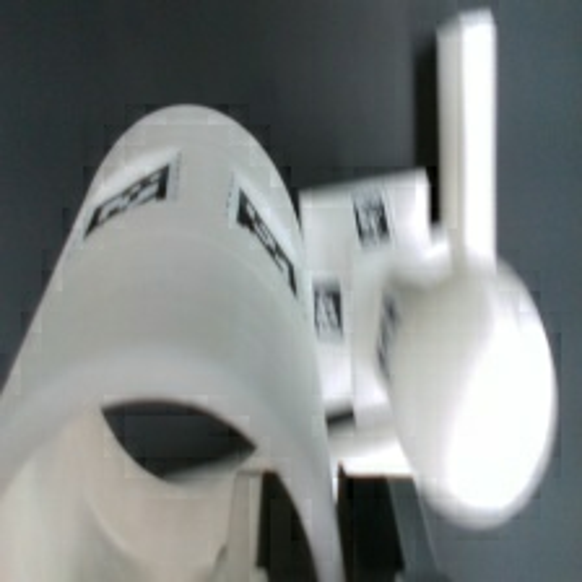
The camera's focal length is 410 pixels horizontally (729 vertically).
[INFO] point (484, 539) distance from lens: 33.8 cm.
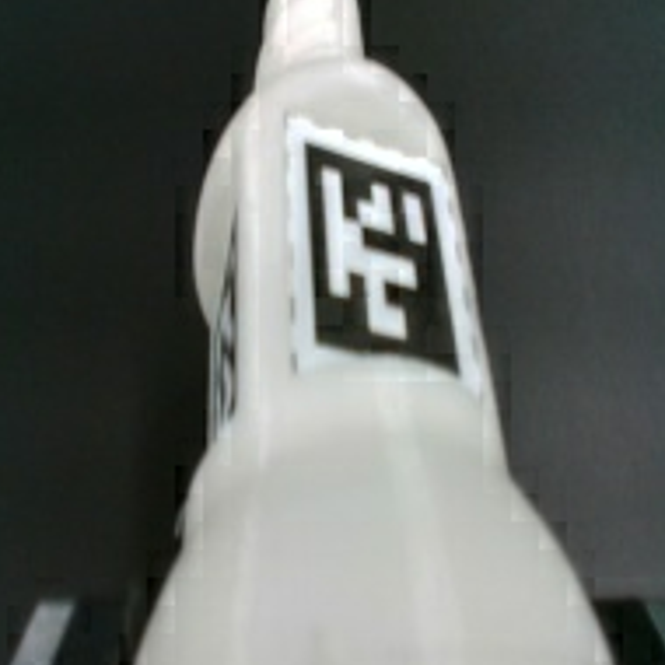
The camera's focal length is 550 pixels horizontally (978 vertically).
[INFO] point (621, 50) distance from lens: 14.3 cm.
